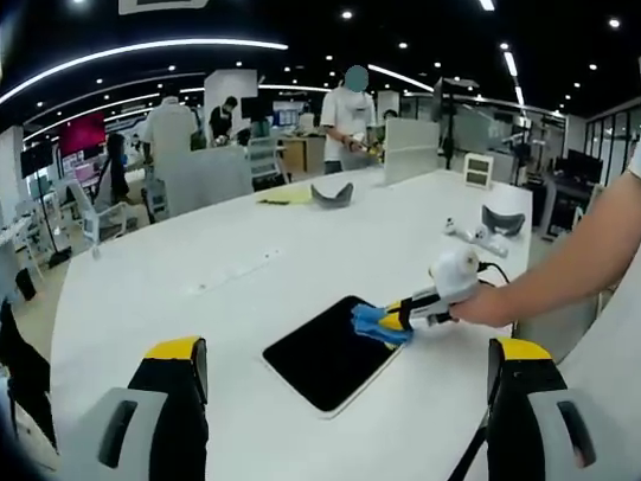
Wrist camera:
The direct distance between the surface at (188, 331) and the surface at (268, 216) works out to 58.7 cm.
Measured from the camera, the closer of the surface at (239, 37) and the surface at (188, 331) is the surface at (188, 331).
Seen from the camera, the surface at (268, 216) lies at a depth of 94.2 cm.
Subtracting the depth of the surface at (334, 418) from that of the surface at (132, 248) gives 45.3 cm.
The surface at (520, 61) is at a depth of 252.3 cm.
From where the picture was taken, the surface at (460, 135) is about 510.0 cm away.
